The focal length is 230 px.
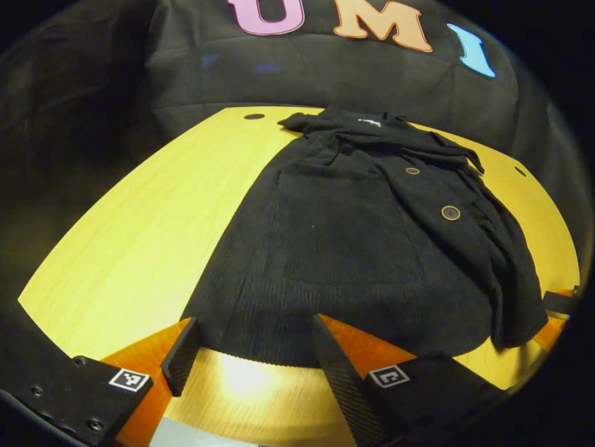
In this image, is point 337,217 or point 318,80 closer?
point 337,217

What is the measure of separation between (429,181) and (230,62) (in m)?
0.80

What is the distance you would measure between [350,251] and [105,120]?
0.81m

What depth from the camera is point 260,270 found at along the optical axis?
0.519 feet

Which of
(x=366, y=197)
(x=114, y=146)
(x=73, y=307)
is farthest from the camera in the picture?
(x=114, y=146)

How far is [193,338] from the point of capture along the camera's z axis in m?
0.11

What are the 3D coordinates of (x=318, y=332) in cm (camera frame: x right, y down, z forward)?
(1.5, 7.3, 12.0)

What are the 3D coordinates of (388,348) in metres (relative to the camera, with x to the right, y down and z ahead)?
(0.051, 0.071, 0.092)

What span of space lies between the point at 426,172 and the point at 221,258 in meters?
0.29

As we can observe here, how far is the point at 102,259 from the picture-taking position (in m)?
0.15

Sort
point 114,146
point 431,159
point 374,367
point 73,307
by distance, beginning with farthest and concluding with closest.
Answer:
point 114,146 > point 431,159 > point 73,307 > point 374,367

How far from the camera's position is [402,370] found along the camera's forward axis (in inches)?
2.67

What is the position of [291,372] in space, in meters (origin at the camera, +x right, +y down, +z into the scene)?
(0.002, 0.102, 0.107)

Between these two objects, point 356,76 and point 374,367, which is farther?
point 356,76

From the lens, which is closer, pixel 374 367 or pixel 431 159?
pixel 374 367

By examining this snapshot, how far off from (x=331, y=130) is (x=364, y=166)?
9.0 cm

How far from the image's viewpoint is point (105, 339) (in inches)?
3.84

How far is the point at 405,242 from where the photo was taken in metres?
0.18

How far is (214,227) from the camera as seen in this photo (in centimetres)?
19.6

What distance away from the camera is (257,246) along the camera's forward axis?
0.579ft

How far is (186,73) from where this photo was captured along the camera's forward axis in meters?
0.59

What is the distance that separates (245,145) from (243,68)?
575 millimetres

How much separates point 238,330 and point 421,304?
131mm
